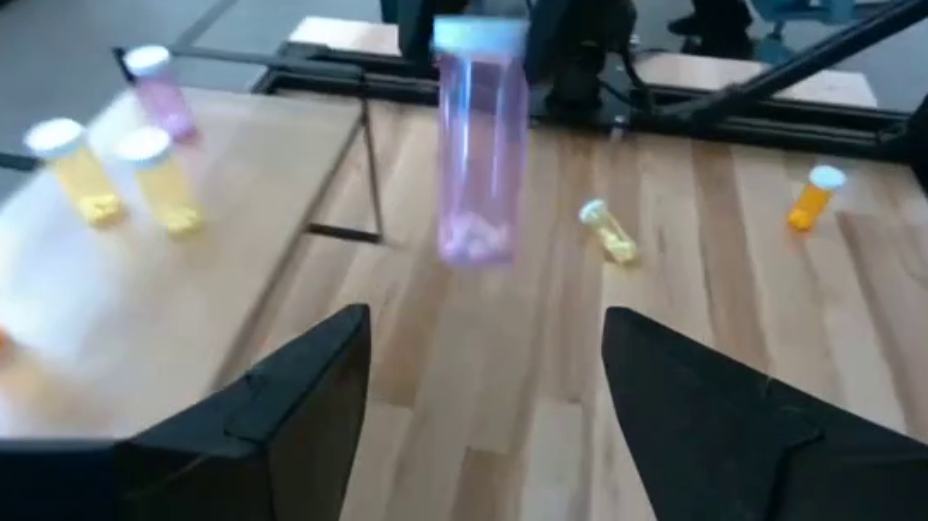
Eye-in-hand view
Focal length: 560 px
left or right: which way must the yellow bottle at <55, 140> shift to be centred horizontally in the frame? right
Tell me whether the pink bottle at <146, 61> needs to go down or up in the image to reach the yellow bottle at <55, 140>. down
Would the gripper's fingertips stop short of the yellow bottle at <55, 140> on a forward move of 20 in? No.
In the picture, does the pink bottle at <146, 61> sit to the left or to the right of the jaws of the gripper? left
